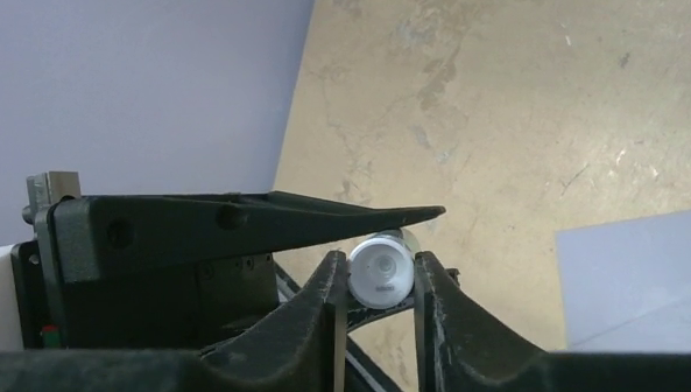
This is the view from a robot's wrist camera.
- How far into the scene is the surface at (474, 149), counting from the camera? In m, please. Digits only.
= 0.472
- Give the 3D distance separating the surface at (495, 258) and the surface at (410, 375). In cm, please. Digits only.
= 16.9
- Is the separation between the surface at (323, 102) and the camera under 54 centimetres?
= No
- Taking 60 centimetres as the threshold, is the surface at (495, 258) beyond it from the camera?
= No
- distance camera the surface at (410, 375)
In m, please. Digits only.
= 0.527
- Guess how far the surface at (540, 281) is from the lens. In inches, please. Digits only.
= 16.0
